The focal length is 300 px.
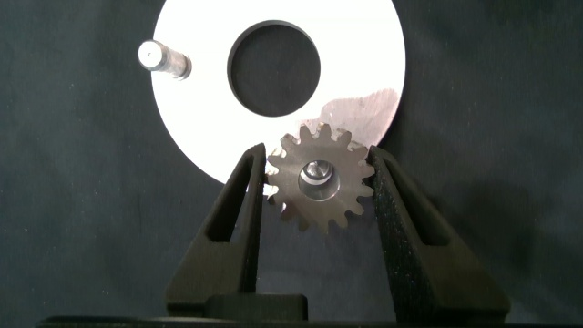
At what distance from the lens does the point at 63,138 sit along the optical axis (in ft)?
0.592

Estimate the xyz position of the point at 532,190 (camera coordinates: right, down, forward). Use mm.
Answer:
(135, 15, 164)

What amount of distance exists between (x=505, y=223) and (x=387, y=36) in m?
0.124

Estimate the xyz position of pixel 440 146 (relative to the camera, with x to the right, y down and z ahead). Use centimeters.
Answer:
(8.3, -1.0, 16.3)

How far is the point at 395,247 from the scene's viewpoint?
3.54 inches

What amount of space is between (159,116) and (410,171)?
14.8cm

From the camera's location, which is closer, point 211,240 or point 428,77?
point 211,240

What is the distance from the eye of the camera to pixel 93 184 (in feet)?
0.600

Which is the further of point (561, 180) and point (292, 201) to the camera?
point (561, 180)

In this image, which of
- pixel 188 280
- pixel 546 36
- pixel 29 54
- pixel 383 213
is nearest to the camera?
pixel 188 280

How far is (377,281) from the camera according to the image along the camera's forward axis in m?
0.177

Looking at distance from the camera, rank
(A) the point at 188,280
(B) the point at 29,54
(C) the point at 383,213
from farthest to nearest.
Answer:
(B) the point at 29,54
(C) the point at 383,213
(A) the point at 188,280

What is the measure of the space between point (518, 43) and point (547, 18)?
1.8cm

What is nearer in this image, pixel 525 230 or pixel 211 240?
pixel 211 240

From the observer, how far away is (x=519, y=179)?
0.163 meters

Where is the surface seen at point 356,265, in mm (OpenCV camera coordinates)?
(39, 61, 177)

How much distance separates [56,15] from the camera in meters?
0.170

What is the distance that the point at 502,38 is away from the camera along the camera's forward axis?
15.4 cm

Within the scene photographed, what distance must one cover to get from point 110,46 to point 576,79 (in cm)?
25.7

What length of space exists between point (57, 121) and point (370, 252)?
0.674ft

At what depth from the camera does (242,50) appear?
0.163 metres

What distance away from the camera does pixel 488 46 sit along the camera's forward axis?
15.5cm

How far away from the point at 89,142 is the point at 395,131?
182 millimetres
